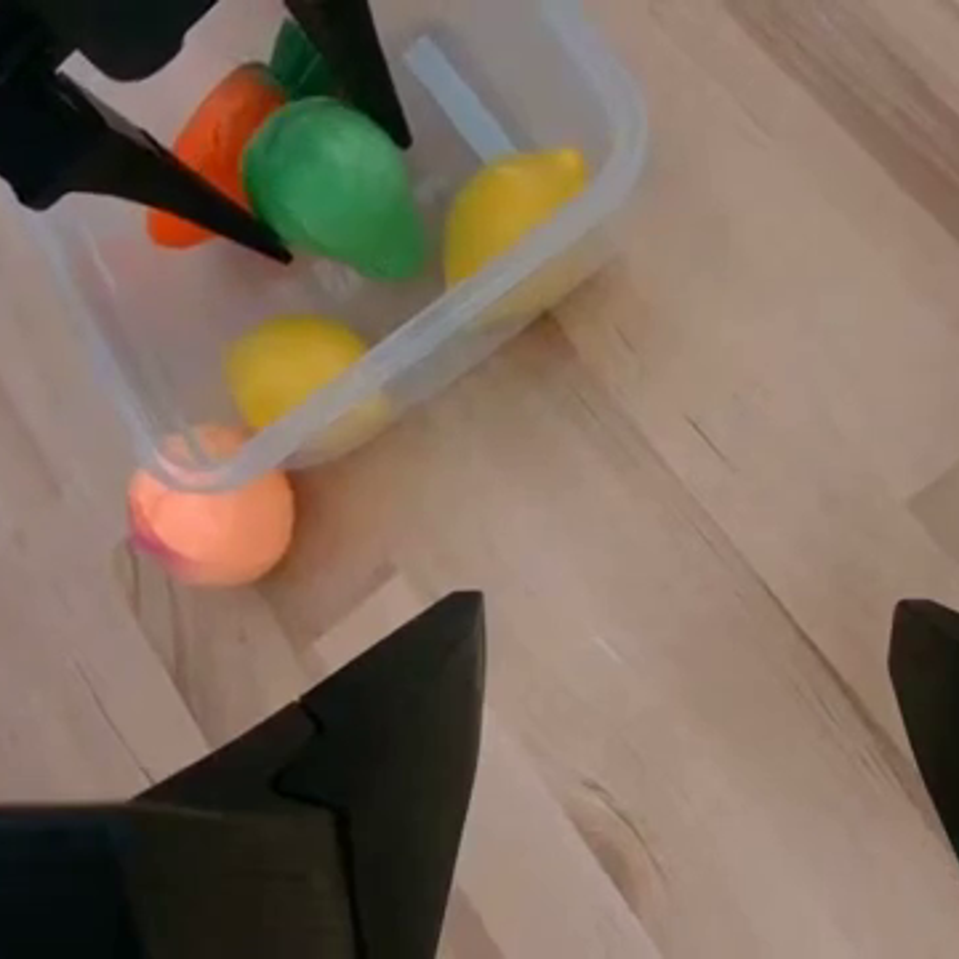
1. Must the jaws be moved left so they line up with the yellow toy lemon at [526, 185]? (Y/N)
Y
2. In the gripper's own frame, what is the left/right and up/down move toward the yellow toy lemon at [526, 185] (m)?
left: 0.032 metres / up: 0.050 metres
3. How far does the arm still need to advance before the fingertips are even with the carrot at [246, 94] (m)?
0.214 metres
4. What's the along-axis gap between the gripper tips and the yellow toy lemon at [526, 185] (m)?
0.171 metres
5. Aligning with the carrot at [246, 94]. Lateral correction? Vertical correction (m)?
left: 0.127 metres / up: 0.078 metres
